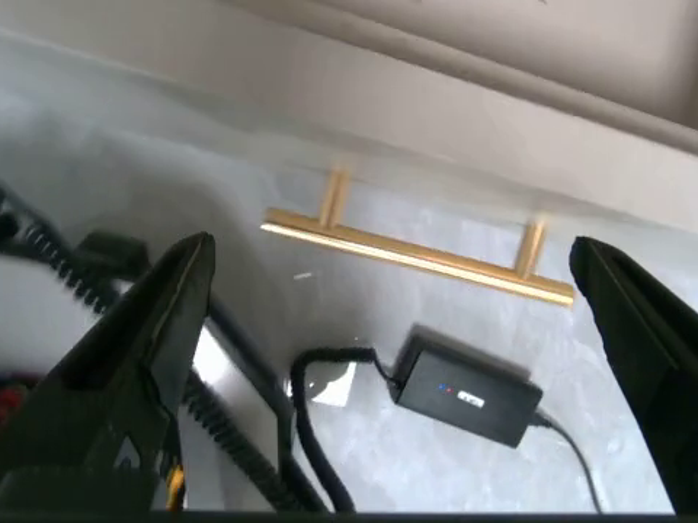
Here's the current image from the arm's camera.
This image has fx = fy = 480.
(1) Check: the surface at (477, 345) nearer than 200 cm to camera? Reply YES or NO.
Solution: YES
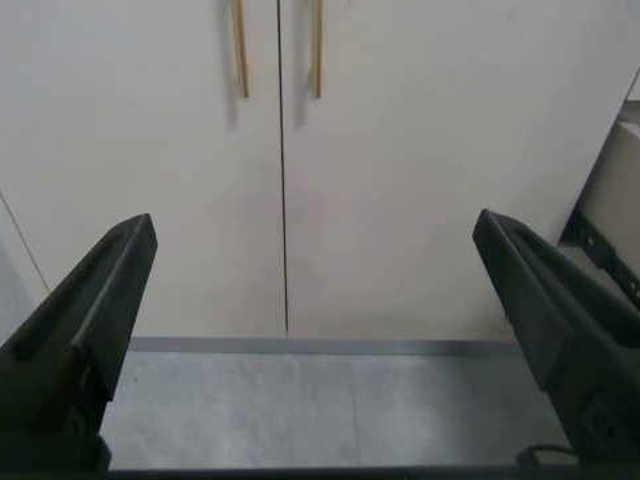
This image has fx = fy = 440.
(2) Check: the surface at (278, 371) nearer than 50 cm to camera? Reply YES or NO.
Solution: NO
